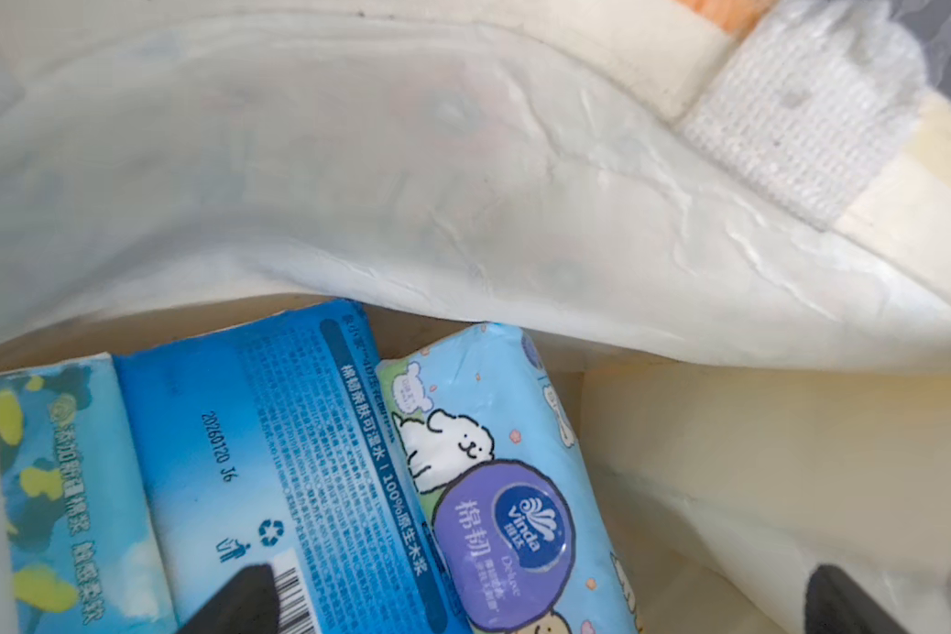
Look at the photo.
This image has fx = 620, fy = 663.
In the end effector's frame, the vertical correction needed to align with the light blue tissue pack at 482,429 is 0.062 meters down.
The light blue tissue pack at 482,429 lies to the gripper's left.
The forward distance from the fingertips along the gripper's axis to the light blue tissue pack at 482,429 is 0.106 meters.
